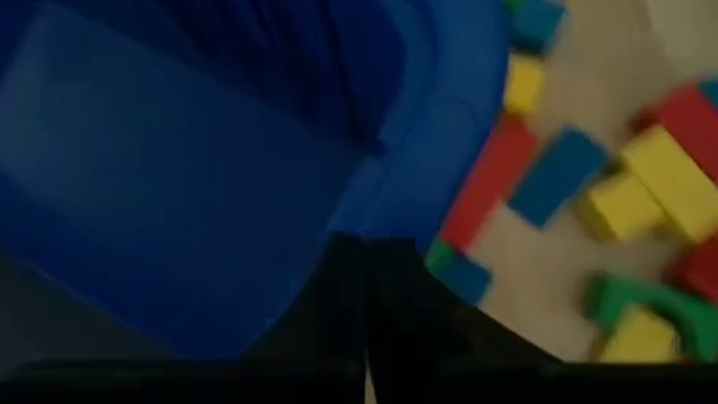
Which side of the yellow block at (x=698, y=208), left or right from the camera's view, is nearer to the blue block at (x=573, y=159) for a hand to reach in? left
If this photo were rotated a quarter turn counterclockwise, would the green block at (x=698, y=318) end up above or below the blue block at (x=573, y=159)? above
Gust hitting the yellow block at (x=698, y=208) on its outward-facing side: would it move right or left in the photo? left
